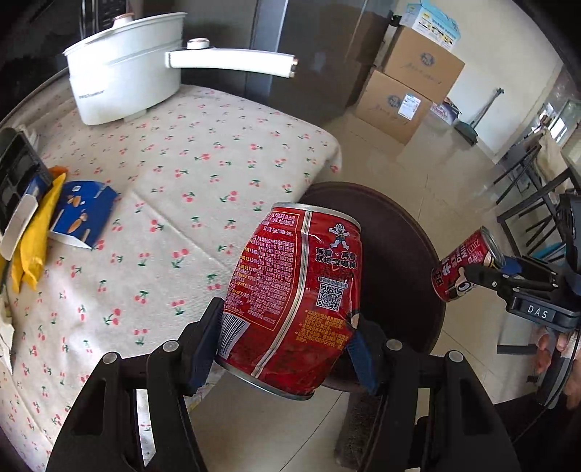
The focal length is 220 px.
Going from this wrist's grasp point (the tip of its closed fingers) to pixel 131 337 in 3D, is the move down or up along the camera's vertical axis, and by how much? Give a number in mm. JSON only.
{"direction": "down", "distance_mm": 35}

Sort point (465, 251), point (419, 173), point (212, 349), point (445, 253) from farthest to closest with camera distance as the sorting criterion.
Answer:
point (419, 173)
point (445, 253)
point (465, 251)
point (212, 349)

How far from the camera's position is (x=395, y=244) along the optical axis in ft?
1.069

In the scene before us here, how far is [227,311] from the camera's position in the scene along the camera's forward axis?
0.095m

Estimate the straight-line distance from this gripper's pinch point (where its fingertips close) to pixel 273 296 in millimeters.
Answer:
41

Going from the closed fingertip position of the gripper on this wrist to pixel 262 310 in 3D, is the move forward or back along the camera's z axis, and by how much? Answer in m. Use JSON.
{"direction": "back", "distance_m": 0.040}

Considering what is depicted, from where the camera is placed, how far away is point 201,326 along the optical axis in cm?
8.6

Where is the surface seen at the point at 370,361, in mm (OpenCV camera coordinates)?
(32, 43, 69)

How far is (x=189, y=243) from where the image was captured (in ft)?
0.584

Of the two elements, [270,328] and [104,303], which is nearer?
[270,328]

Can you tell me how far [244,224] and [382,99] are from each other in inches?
44.63

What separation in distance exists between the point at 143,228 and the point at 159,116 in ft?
0.765

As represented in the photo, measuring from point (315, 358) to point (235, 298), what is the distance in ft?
0.142

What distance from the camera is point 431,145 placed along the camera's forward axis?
1.149m

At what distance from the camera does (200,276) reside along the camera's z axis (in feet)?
0.543

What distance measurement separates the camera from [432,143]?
1174 mm

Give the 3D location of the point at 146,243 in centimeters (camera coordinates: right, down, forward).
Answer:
(-12.1, -0.2, 17.0)

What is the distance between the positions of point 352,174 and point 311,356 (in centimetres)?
75.6

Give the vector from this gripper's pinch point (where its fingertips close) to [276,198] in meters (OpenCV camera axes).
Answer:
(-0.007, -0.082, 0.090)

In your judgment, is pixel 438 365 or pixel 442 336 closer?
pixel 438 365

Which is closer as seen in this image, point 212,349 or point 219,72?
point 212,349

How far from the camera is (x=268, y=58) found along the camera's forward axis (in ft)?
0.775

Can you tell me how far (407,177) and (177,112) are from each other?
909 millimetres

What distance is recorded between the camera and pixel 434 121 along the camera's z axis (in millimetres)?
1546

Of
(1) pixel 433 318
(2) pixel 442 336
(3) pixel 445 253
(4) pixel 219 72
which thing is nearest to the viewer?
(1) pixel 433 318

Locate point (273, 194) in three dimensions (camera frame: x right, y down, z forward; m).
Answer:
(-0.011, -0.051, 0.221)

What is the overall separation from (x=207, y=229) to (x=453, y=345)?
29.60 inches
